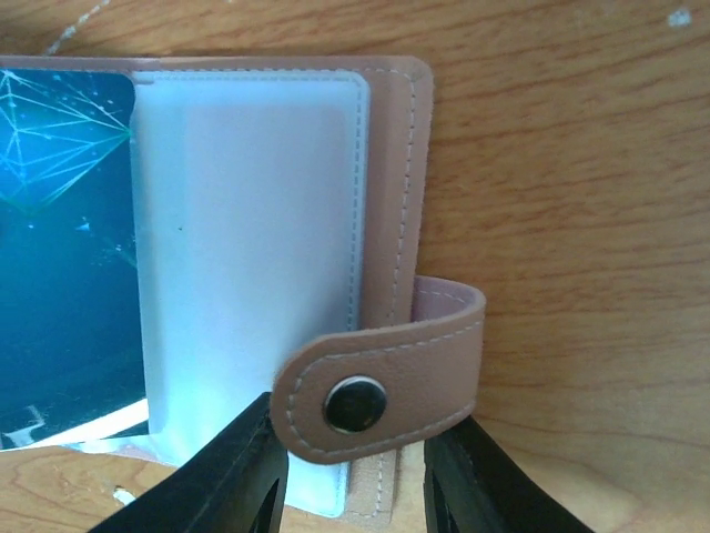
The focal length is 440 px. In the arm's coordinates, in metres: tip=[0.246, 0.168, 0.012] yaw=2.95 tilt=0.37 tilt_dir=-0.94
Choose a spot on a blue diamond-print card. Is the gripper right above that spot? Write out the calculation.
Blue diamond-print card: at (72, 382)
Going straight down, the gripper lands at: (367, 400)
Gap right in the picture: about -0.066 m
Gap up in the picture: about 0.005 m
Picture right, in the arm's axes = (cos(yaw), sin(yaw)) = (cos(2.95), sin(2.95)) = (-0.982, 0.190)
Picture up, in the arm's axes = (-sin(yaw), cos(yaw)) = (-0.190, -0.982)
Move = gap right * picture right + gap up * picture up = -0.066 * (-0.982, 0.190) + 0.005 * (-0.190, -0.982) = (0.064, -0.017) m
New position = tip + move = (0.246, 0.168) + (0.064, -0.017) = (0.310, 0.151) m
Distance to move = sqrt(0.064^2 + (-0.017)^2) = 0.066 m
Lined up (within 0.02 m)? 0.066 >= 0.02, so no
